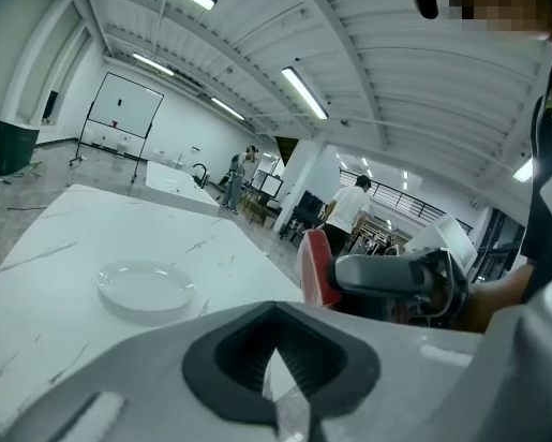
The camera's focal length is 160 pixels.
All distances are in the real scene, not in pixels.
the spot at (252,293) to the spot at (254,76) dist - 3.66 meters
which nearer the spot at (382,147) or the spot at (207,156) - The spot at (382,147)
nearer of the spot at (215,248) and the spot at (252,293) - The spot at (252,293)
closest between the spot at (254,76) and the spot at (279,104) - The spot at (254,76)
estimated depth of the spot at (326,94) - 2.41 meters
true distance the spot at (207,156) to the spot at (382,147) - 4.92 meters
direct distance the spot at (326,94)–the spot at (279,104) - 1.57 meters
